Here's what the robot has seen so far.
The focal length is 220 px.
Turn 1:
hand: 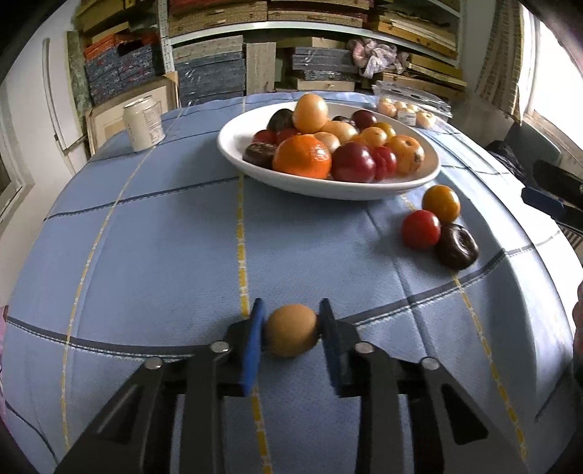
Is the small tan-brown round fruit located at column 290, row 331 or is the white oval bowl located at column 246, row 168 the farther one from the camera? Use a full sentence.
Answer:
Ranking the small tan-brown round fruit located at column 290, row 331 and the white oval bowl located at column 246, row 168 by depth, the farther comes out as the white oval bowl.
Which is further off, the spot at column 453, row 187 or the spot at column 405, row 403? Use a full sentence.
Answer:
From the camera's viewpoint, the farther of the spot at column 453, row 187 and the spot at column 405, row 403 is the spot at column 453, row 187.
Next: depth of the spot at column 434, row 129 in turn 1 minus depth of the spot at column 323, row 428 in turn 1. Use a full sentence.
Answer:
Taking the spot at column 323, row 428 in turn 1 as the reference, the spot at column 434, row 129 in turn 1 is farther away by 28.2 cm.
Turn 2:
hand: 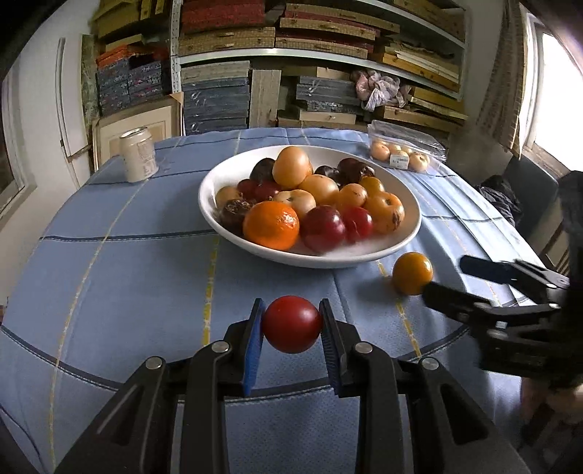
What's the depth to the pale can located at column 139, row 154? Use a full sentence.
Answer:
The pale can located at column 139, row 154 has a depth from the camera of 27.8 cm.
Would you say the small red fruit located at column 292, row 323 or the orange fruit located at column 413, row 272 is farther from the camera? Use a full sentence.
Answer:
Between the small red fruit located at column 292, row 323 and the orange fruit located at column 413, row 272, the one lying at greater depth is the orange fruit.
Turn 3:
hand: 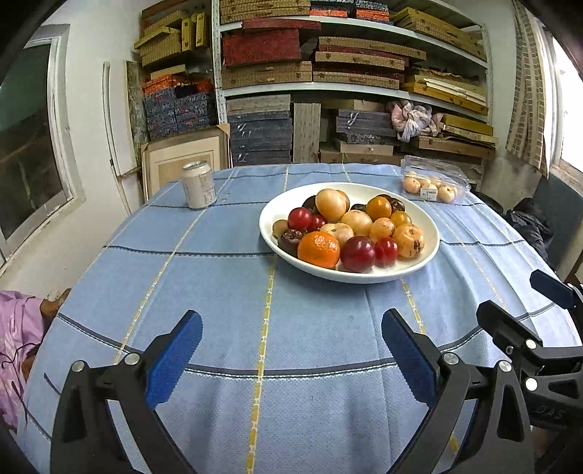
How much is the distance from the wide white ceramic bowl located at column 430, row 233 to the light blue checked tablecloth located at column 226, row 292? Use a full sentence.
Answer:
A straight line from the wide white ceramic bowl located at column 430, row 233 to the light blue checked tablecloth located at column 226, row 292 would be 27.7 cm long.
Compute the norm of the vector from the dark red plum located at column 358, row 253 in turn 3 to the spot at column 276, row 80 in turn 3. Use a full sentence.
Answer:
The spot at column 276, row 80 in turn 3 lies at a distance from the dark red plum located at column 358, row 253 in turn 3 of about 122.8 cm.
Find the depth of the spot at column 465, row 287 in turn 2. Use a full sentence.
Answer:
By my estimate, the spot at column 465, row 287 in turn 2 is 17.7 cm from the camera.
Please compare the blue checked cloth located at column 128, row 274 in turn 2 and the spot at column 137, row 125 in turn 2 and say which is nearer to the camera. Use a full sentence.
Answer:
From the camera's viewpoint, the closer of the blue checked cloth located at column 128, row 274 in turn 2 and the spot at column 137, row 125 in turn 2 is the blue checked cloth located at column 128, row 274 in turn 2.
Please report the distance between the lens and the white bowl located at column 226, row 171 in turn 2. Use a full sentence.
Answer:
The white bowl located at column 226, row 171 in turn 2 lies at roughly 27.1 cm from the camera.
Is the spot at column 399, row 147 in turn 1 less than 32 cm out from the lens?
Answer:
yes
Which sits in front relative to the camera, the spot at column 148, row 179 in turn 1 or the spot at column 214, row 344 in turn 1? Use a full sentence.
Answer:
The spot at column 148, row 179 in turn 1 and the spot at column 214, row 344 in turn 1 differ in depth, and the closer of them is the spot at column 214, row 344 in turn 1.
